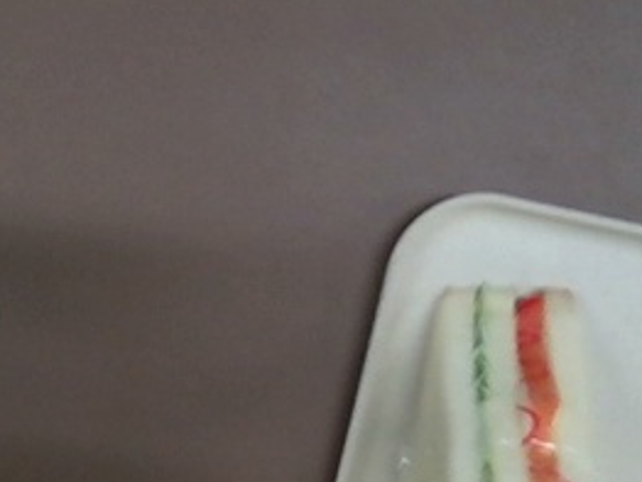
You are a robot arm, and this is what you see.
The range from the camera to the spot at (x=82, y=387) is 373 mm.
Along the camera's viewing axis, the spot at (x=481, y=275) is 373 mm out.
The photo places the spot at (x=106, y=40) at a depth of 367 mm.
